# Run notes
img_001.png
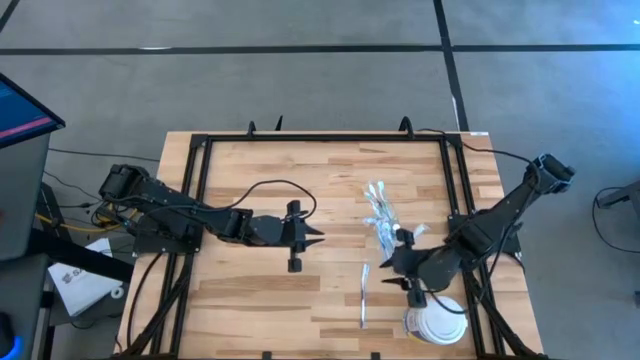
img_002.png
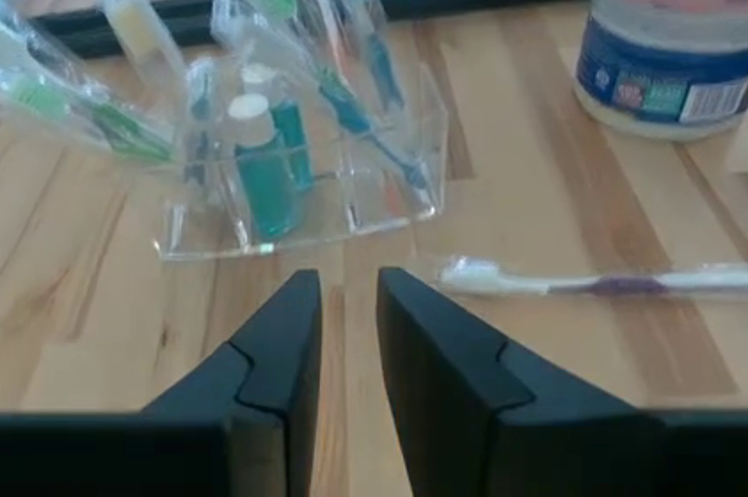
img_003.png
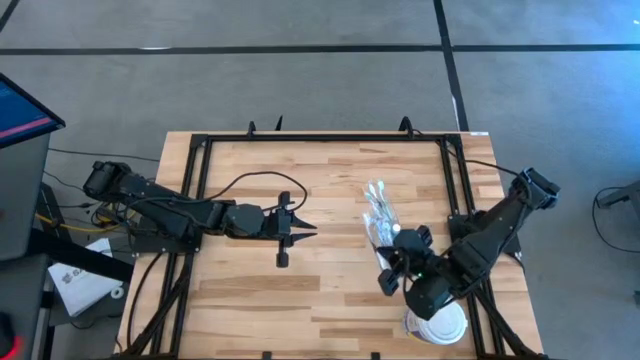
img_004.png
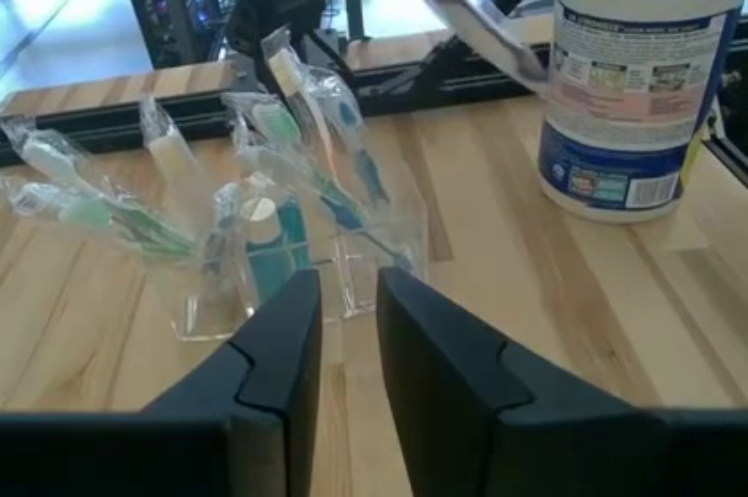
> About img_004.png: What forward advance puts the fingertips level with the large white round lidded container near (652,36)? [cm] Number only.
25.1
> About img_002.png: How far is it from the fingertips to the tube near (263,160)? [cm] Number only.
21.5
